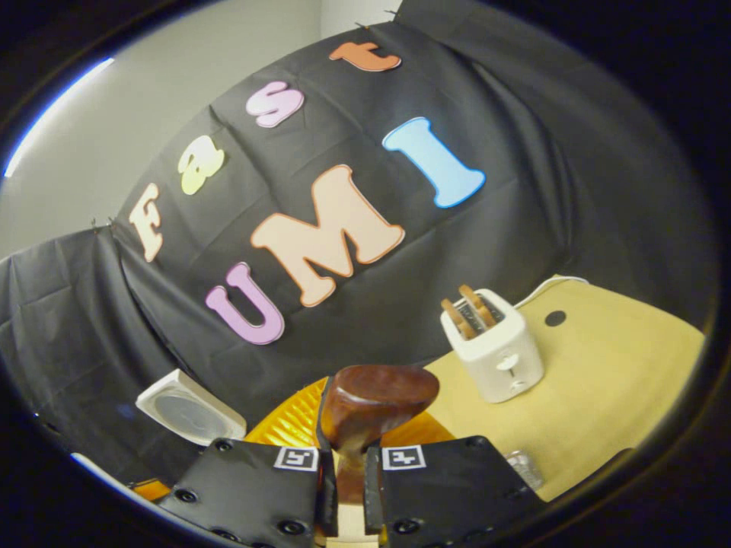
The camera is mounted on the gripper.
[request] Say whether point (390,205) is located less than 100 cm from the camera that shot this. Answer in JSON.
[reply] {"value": true}
